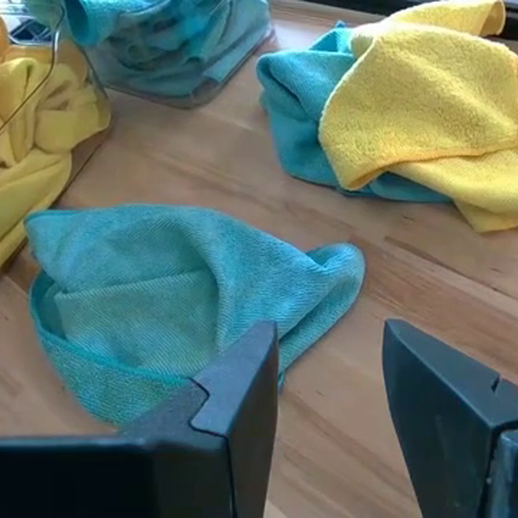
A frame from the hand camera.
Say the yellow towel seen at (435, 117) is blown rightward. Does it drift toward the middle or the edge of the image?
The edge
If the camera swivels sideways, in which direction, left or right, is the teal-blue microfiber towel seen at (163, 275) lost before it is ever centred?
Right
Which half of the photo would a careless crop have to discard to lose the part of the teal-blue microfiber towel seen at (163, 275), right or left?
Left
